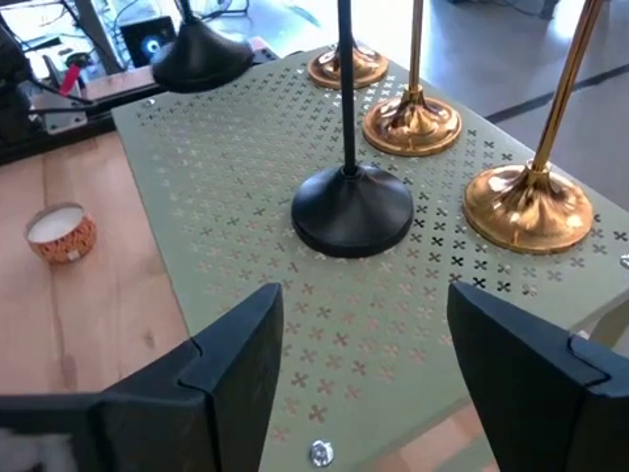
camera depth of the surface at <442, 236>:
22 centimeters.
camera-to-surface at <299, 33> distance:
292 centimeters.
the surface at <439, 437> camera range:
29 centimeters.
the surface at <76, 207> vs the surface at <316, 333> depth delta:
26 centimeters.
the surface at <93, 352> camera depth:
37 centimeters.
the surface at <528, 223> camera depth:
21 centimeters.
